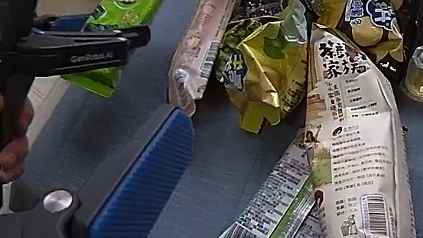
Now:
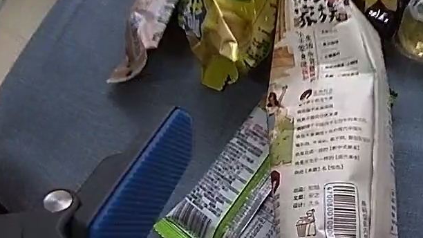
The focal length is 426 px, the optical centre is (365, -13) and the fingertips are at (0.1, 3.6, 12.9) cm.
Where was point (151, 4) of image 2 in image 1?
[192, 62]
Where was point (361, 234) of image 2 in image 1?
[390, 232]
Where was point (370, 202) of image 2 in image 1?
[395, 208]
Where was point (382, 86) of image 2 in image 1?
[397, 122]
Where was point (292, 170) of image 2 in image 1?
[333, 188]
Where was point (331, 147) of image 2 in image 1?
[363, 169]
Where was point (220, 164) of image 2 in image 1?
[264, 192]
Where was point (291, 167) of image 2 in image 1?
[332, 186]
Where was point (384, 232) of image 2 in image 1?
[407, 232]
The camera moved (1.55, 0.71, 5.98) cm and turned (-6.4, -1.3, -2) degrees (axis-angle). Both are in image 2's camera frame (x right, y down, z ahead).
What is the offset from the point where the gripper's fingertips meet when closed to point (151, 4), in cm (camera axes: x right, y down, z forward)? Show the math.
In image 1: (192, 62)
Lens distortion: too large to triangulate
Depth by eye ≈ 27.3 cm
Right of the camera ≈ -15.2 cm
Down from the camera ≈ 1.2 cm
Offset = (right, down, depth) − fingertips = (-15.2, 1.2, 27.3) − (0.1, 3.6, 12.9) = (-15.3, -2.4, 14.4) cm
Between the fingers? no
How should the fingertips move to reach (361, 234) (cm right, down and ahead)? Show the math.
In image 1: (390, 232)
Lens distortion: too large to triangulate
Depth by eye ≈ 15.1 cm
Right of the camera ≈ -0.2 cm
Down from the camera ≈ 10.0 cm
Offset = (right, down, depth) − fingertips = (-0.2, 10.0, 15.1) − (0.1, 3.6, 12.9) = (-0.3, 6.4, 2.2) cm
Between the fingers? no
